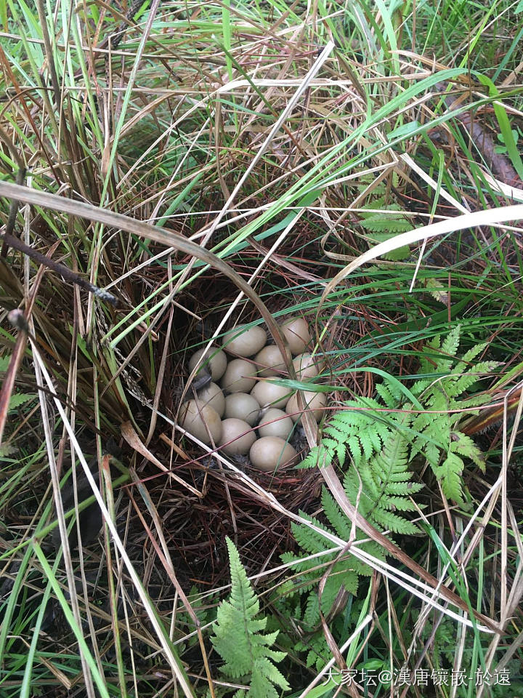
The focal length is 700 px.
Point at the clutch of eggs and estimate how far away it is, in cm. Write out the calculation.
Location: (252, 394)
Opposite edges: (227, 454), (288, 318)
Apparent span = √((288 − 227)² + (454 − 318)²) = 149 px
Real span ≈ 13.5 cm
Depth = focal length × real span / apparent span = 700 × 13.5 / 149 = 63.4 cm
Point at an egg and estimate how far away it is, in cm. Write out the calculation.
Location: (200, 421)
Opposite edges: (182, 405), (220, 438)
Apparent span = √((220 − 182)² + (438 − 405)²) = 50 px
Real span ≈ 4.3 cm
Depth = focal length × real span / apparent span = 700 × 4.3 / 50 = 60.2 cm
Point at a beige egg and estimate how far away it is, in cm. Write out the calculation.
Location: (272, 454)
Opposite edges: (249, 452), (297, 455)
Apparent span = √((297 − 249)² + (455 − 452)²) = 48 px
Real span ≈ 4.2 cm
Depth = focal length × real span / apparent span = 700 × 4.2 / 48 = 61.2 cm
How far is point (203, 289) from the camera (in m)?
0.65
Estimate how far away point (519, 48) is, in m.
0.69
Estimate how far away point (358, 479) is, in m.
0.51
